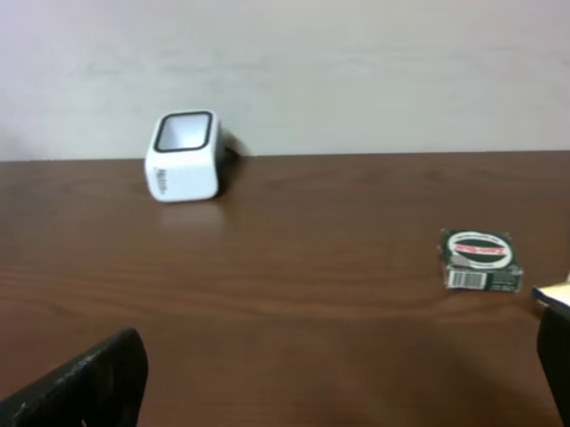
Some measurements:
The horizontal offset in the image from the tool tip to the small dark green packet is 12.9 cm right.
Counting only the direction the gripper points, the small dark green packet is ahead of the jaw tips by 21.3 cm.
